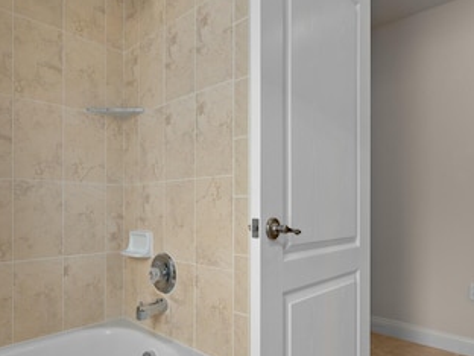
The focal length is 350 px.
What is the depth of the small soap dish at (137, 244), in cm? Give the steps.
Endpoints: (122, 253), (153, 253)
True size ≈ 15.1 cm
Apparent size = 153 - 122 = 31 px
Depth = focal length * true size / apparent size = 350 * 15.1 / 31 = 170.5 cm
